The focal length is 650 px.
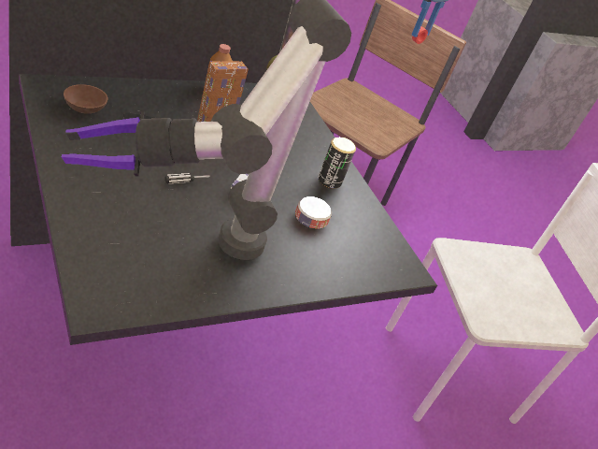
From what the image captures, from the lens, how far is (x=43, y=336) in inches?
79.27

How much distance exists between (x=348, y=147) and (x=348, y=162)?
3.8 centimetres

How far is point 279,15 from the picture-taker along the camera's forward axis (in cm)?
201.9

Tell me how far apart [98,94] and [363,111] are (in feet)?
4.277

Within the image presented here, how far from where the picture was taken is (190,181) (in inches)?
60.29

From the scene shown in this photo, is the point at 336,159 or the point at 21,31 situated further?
the point at 21,31

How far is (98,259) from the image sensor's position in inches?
50.48

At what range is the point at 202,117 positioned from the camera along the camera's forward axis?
1.704 m

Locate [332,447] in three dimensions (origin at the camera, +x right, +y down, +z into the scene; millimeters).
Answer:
(103, 691, 2005)

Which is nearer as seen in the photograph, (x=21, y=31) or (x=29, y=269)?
(x=21, y=31)

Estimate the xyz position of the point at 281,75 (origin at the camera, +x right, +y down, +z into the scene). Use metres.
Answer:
(-0.028, -0.244, 1.061)

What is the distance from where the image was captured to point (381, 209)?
5.504 ft

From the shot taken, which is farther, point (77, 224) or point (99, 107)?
point (99, 107)

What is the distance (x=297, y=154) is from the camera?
1756mm

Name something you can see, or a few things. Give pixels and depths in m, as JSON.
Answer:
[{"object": "box", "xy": [221, 87], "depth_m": 1.649}, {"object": "can", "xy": [336, 163], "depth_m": 1.627}, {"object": "screwdriver", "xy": [181, 178], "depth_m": 1.516}]

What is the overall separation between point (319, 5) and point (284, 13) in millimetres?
975

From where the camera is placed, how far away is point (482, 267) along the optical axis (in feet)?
6.998

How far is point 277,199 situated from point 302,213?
9.3 cm
